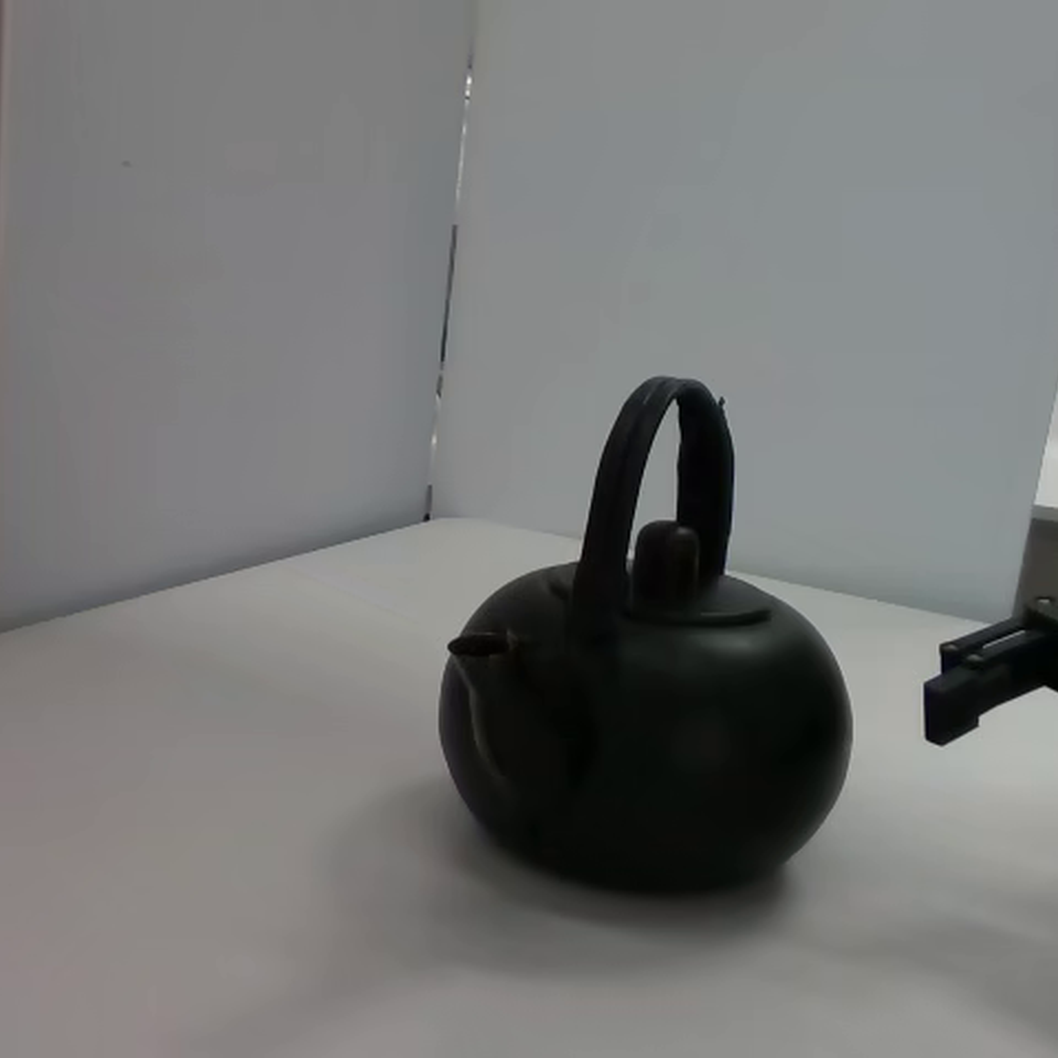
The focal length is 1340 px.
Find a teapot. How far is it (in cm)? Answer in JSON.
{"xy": [644, 721], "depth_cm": 38.7}
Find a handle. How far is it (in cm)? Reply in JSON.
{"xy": [704, 457], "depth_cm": 44.9}
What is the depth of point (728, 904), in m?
0.417
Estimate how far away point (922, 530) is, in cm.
84.7
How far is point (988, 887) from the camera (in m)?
0.449
